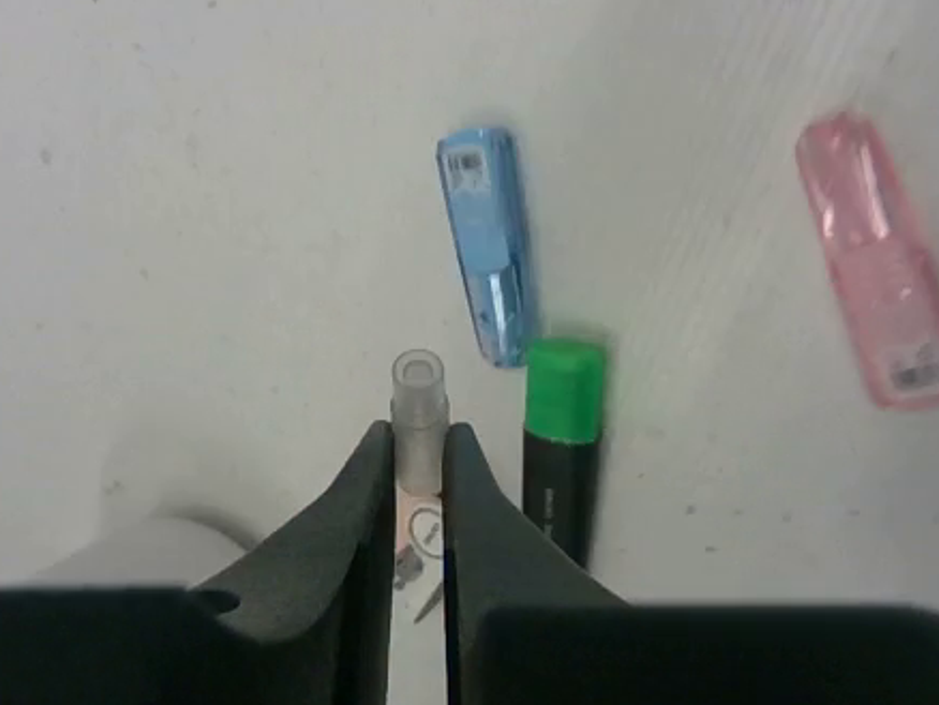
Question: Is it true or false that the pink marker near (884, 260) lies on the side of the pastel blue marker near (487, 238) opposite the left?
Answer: true

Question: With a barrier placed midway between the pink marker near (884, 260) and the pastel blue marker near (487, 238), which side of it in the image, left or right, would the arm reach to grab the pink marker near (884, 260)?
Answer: right

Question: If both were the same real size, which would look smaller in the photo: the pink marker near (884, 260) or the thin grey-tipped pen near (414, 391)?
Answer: the pink marker

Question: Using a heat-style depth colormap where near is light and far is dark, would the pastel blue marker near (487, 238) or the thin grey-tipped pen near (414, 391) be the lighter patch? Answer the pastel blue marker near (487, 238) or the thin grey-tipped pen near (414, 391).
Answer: the thin grey-tipped pen

